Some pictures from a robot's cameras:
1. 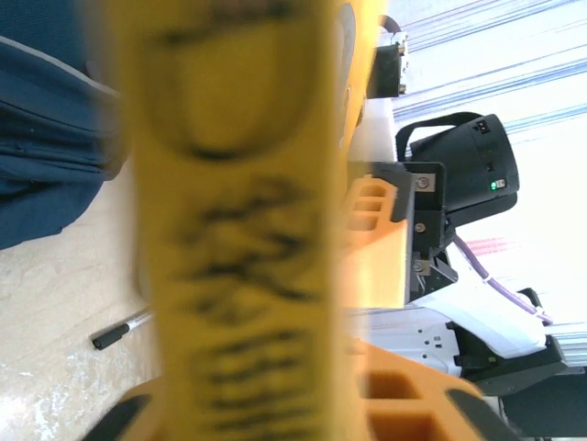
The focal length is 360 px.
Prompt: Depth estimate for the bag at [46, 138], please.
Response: 272 mm

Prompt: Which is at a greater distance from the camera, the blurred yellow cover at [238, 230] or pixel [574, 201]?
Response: pixel [574, 201]

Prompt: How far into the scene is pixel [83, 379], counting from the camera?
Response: 333 mm

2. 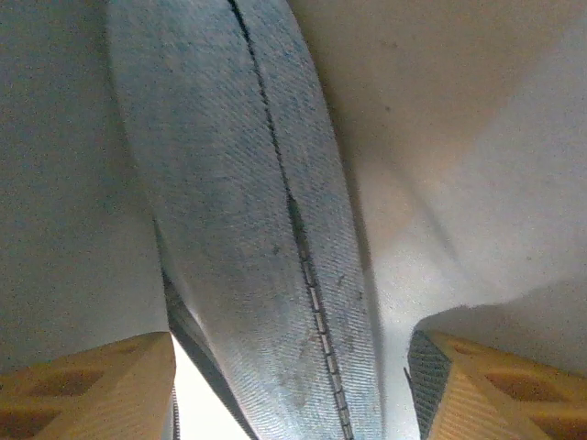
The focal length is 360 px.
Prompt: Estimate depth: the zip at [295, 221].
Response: 85 mm

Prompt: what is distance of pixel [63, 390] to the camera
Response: 71 mm

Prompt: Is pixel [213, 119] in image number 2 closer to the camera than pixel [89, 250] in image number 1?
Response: yes

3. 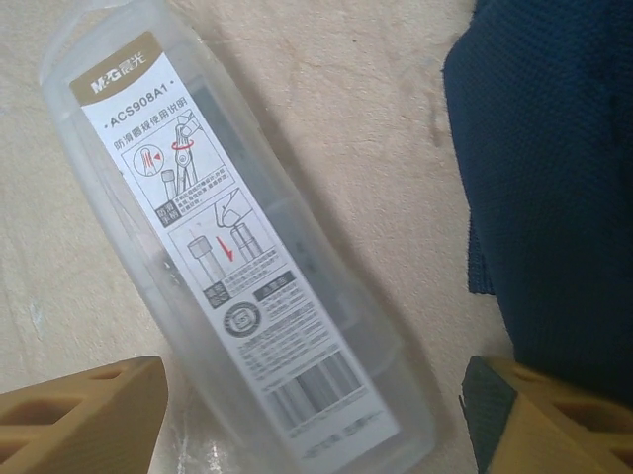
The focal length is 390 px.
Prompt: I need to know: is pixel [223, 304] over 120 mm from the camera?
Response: no

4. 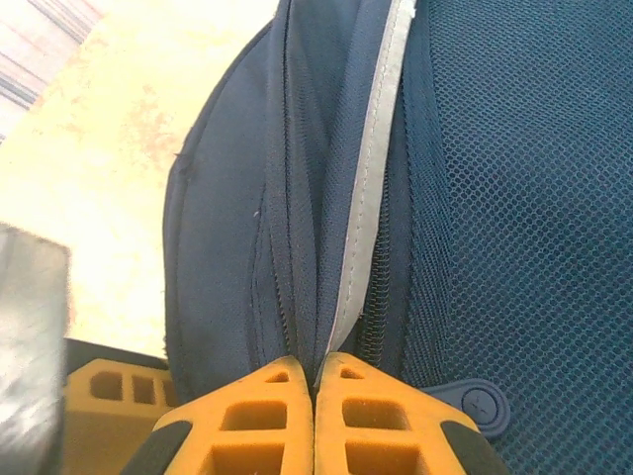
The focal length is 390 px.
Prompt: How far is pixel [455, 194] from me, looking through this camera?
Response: 121 mm

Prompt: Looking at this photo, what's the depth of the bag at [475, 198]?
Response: 121 mm

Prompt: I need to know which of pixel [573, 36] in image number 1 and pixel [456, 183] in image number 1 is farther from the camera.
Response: pixel [573, 36] in image number 1

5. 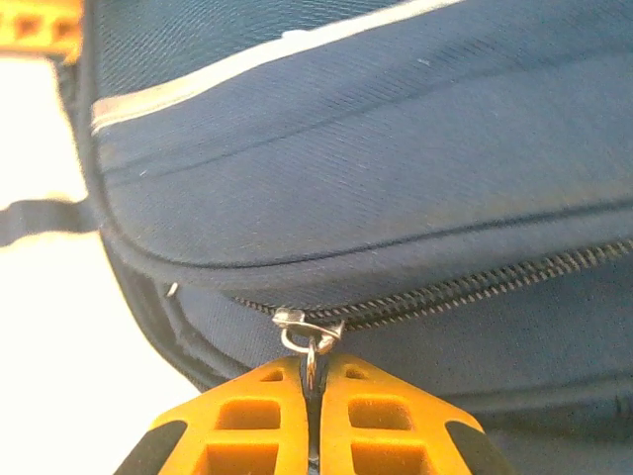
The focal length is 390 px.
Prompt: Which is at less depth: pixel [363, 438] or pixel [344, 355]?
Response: pixel [363, 438]

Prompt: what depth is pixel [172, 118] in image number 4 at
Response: 376 mm

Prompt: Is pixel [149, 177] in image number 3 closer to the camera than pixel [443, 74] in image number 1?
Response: yes

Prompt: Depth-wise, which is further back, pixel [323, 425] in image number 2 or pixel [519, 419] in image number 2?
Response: pixel [323, 425] in image number 2

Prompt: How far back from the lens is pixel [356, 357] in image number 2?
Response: 97 mm

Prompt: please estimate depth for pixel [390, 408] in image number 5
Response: 71 mm

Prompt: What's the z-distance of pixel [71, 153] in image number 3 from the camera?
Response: 101 mm

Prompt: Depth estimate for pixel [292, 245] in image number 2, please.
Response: 86 mm

